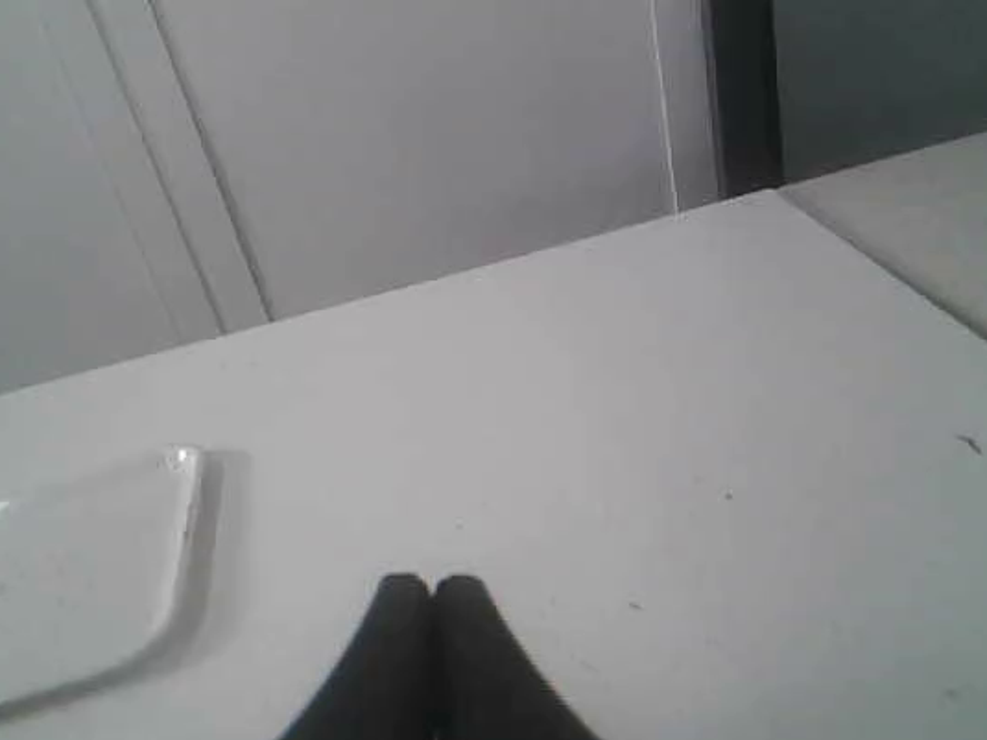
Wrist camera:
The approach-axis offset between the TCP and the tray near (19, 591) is 313 mm.
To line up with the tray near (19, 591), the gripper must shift left.
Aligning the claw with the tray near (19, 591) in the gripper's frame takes 205 mm left and 187 mm down.
